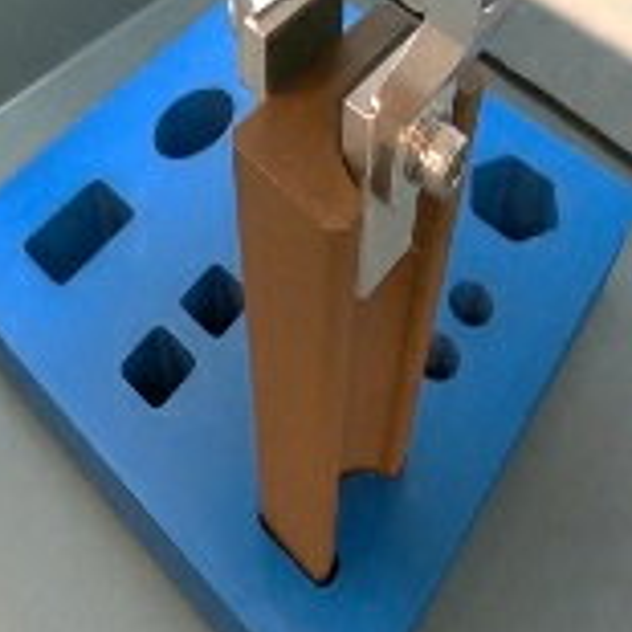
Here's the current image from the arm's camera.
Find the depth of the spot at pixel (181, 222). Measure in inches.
I'd estimate 11 in.

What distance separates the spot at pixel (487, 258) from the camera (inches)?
It's 11 in away.

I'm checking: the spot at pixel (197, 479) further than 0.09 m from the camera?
yep

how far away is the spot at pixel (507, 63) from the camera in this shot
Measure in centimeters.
41 cm or so.

